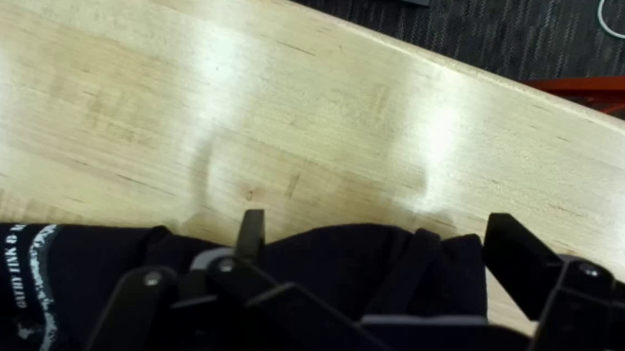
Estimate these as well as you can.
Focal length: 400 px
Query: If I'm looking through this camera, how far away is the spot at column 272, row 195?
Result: about 23.4 centimeters
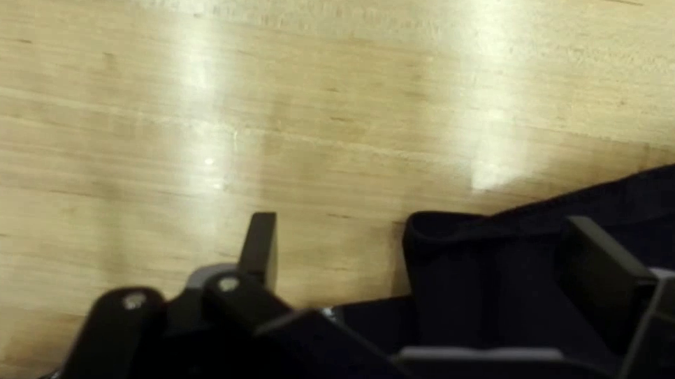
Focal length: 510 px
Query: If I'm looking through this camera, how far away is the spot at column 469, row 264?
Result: about 21.5 centimeters
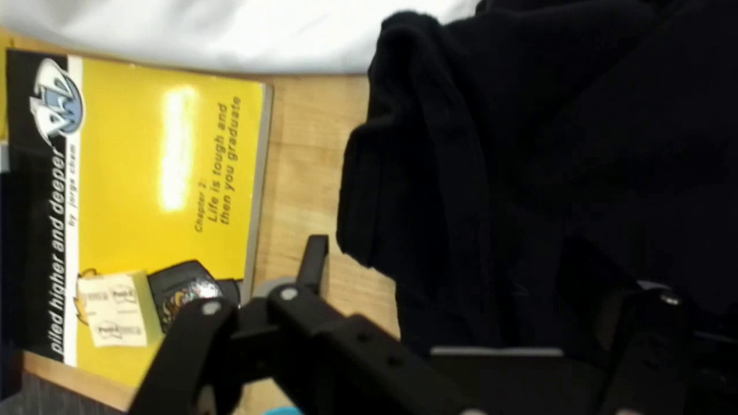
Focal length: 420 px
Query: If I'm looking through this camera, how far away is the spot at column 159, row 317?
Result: about 29.6 centimeters
